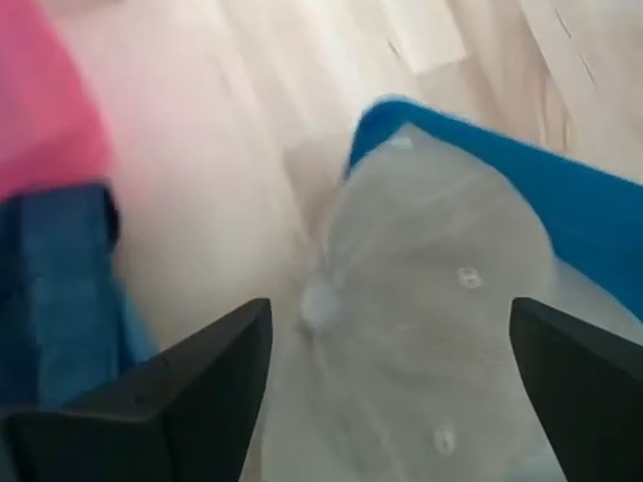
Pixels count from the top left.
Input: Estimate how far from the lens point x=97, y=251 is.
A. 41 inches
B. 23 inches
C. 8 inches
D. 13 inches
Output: C. 8 inches
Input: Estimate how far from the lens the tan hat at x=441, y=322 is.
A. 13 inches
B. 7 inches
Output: B. 7 inches
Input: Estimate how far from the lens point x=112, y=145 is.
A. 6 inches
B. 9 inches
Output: B. 9 inches
